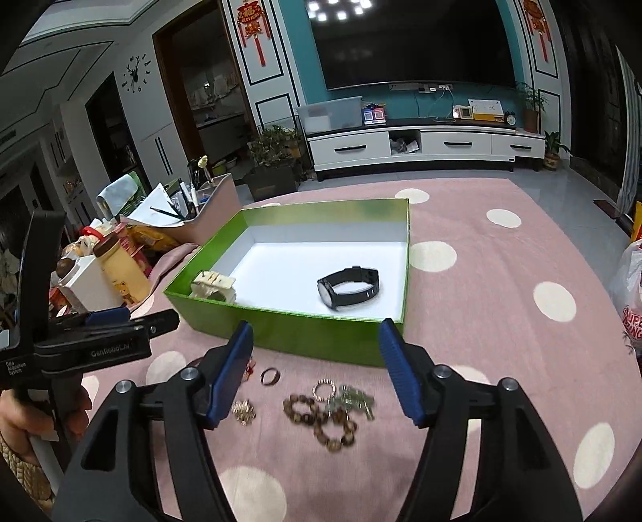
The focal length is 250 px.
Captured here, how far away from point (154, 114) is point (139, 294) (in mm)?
2751

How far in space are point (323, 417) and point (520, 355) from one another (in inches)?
7.87

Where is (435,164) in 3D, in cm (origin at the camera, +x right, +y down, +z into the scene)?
(90.4, -74.2, 164.3)

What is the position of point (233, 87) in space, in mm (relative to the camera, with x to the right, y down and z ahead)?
(-1356, -2794, 3099)

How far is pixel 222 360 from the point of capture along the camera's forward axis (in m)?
0.084

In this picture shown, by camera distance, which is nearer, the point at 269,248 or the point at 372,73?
the point at 269,248

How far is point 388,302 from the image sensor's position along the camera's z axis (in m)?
0.272

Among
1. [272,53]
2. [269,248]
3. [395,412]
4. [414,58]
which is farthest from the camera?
[272,53]

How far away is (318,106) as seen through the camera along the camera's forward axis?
5.089 ft

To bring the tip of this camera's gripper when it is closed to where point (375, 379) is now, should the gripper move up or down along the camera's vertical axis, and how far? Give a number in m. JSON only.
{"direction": "down", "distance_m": 0.073}

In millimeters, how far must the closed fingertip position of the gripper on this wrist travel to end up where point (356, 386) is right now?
114

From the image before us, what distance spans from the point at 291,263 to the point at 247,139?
3.937m

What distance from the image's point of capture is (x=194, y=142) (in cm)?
230.1

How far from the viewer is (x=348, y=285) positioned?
31.0 cm

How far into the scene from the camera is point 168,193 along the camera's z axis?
0.549m

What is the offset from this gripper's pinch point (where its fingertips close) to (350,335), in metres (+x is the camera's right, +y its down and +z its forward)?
(0.025, 0.022, 0.060)

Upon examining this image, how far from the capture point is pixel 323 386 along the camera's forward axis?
211 mm

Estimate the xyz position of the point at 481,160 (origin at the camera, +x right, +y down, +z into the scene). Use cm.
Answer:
(127.2, -78.4, 149.9)

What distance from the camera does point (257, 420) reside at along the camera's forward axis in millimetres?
192

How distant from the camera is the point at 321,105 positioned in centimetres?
153.8

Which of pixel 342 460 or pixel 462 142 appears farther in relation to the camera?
pixel 462 142

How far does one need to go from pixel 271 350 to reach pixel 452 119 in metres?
2.083

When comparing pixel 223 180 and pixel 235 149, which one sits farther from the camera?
pixel 235 149

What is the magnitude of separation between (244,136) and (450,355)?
13.657 feet

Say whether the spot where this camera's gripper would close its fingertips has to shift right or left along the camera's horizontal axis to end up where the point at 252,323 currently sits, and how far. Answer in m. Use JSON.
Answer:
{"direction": "left", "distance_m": 0.064}

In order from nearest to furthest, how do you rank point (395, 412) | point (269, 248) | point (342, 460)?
1. point (342, 460)
2. point (395, 412)
3. point (269, 248)

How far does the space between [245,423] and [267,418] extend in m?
0.023
